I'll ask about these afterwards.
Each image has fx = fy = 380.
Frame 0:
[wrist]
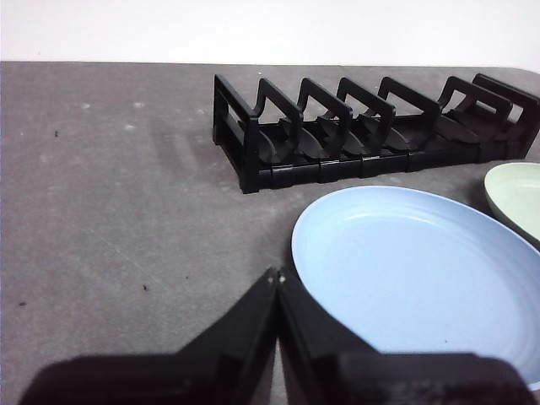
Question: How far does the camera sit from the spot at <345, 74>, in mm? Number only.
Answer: 754

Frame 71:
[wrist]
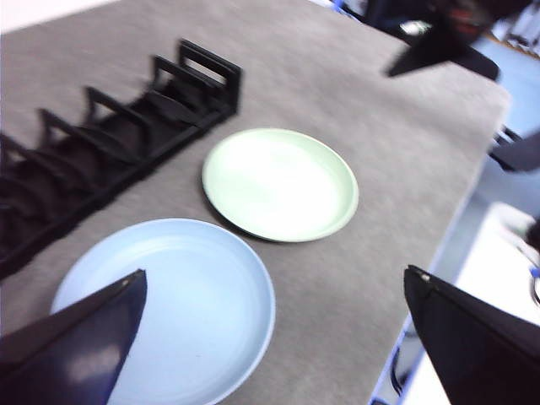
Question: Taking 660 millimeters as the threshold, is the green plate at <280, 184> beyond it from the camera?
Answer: No

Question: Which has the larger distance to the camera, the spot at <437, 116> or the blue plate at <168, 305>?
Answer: spot at <437, 116>

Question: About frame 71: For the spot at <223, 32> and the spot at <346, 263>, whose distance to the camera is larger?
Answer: spot at <223, 32>

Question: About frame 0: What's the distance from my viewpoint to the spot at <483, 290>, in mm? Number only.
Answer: 288

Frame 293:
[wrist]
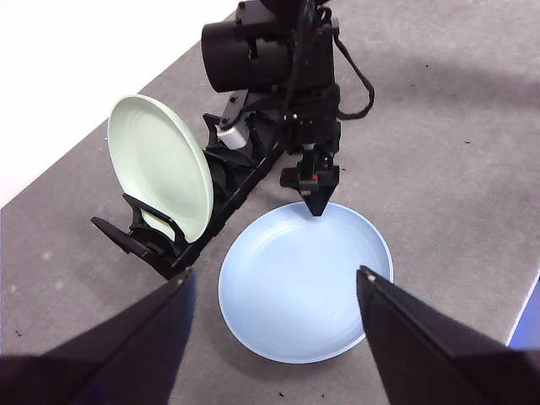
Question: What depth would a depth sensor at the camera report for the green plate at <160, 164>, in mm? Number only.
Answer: 504

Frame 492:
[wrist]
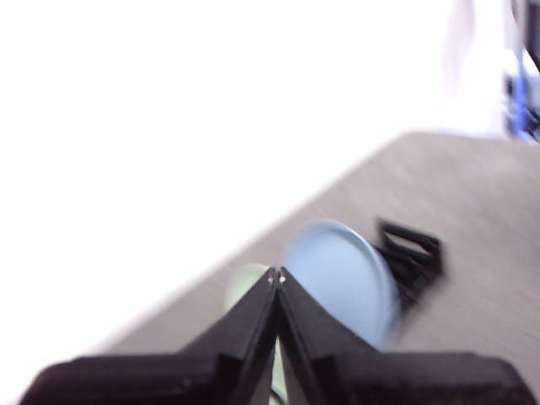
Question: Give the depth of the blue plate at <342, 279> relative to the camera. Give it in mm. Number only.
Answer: 552

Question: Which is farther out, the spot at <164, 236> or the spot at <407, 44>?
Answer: spot at <407, 44>

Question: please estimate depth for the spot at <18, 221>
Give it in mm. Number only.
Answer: 619

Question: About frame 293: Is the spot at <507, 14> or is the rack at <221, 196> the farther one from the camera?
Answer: spot at <507, 14>

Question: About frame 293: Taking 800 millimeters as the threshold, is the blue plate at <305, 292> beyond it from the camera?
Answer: No

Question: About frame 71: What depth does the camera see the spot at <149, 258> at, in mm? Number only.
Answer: 412

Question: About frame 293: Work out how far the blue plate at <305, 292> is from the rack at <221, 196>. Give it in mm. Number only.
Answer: 189

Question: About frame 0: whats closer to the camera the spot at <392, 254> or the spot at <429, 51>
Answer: spot at <392, 254>

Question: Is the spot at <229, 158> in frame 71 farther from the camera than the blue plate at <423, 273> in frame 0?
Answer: Yes

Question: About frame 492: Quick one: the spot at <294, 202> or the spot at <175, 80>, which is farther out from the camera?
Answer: spot at <294, 202>

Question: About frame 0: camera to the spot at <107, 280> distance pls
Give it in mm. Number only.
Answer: 260

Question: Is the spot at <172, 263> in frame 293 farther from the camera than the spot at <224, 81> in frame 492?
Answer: No

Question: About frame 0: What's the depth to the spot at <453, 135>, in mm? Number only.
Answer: 510

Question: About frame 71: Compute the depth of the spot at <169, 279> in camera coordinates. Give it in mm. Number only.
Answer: 402

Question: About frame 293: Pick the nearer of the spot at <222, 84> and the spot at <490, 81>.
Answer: spot at <222, 84>

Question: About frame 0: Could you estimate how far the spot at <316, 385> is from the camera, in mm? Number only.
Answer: 70

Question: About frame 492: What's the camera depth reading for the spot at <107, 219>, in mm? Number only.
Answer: 704

